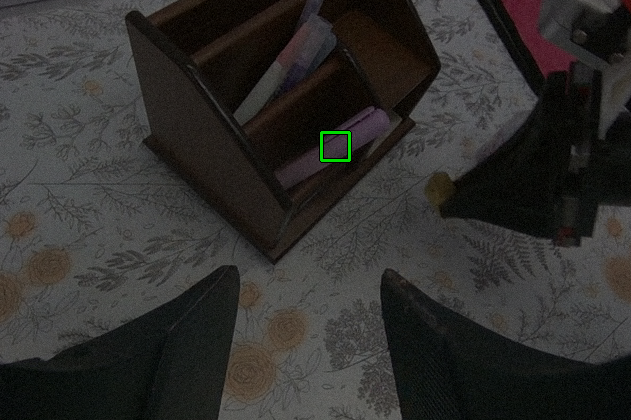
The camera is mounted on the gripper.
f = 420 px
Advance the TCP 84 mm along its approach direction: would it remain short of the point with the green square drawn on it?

Yep.

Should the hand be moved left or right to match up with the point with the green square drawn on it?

Right!

